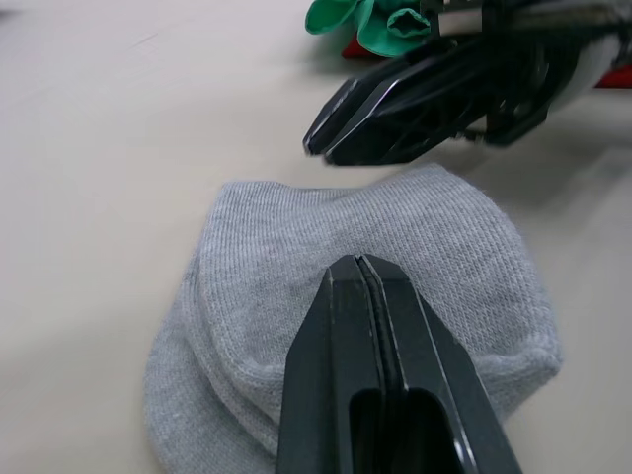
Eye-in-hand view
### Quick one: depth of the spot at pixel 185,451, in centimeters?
8.5

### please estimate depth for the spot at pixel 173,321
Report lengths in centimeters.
11.0

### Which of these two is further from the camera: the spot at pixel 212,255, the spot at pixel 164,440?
spot at pixel 212,255

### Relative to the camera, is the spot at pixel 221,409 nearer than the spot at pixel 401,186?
yes

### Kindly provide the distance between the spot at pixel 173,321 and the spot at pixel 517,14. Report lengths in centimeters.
14.2

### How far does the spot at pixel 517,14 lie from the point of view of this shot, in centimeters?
12.1

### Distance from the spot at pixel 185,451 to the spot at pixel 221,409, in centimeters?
1.2

